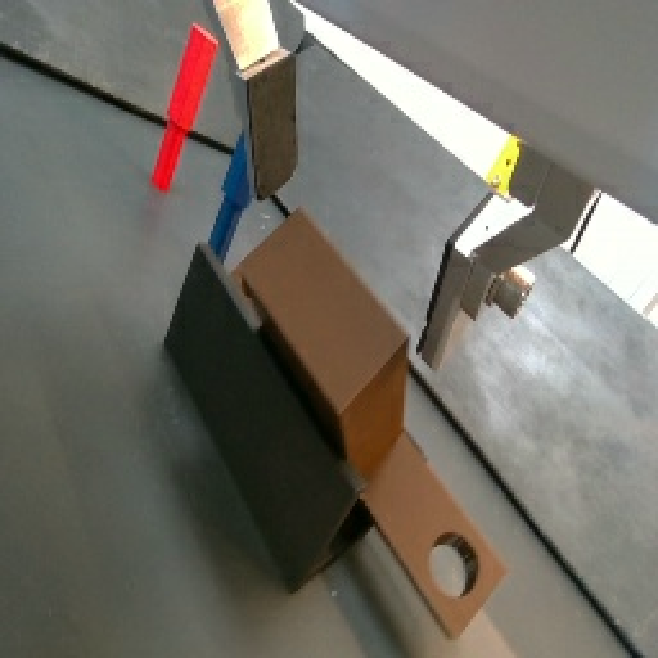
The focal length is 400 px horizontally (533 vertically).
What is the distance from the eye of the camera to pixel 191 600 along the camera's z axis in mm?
139

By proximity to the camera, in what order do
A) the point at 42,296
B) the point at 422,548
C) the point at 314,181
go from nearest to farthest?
1. the point at 422,548
2. the point at 42,296
3. the point at 314,181

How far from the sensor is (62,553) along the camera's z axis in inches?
4.96

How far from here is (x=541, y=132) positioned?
0.062 metres

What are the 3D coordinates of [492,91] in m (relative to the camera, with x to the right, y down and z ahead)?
(0.028, -0.029, 0.065)

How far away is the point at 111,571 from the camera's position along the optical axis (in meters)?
0.131

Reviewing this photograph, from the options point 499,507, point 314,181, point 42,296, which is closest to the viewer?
point 42,296

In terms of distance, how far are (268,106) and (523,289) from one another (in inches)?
3.74

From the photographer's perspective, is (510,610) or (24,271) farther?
(510,610)

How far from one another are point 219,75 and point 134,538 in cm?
46.5

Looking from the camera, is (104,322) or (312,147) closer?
(104,322)

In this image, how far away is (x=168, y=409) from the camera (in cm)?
18.9

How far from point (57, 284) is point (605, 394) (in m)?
0.414

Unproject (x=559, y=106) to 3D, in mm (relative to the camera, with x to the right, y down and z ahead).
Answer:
(35, -25, 59)

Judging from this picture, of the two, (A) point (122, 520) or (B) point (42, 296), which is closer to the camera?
(A) point (122, 520)

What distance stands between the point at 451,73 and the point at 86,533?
14.6cm

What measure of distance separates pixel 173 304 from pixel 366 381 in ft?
0.522

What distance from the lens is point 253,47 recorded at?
0.133 m

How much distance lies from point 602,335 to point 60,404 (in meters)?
0.426

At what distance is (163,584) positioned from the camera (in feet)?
0.449

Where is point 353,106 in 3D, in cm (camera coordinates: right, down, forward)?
(4.4, -22.9, 54.4)

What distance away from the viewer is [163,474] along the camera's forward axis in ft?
0.541

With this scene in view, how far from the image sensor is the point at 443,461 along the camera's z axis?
0.308 m
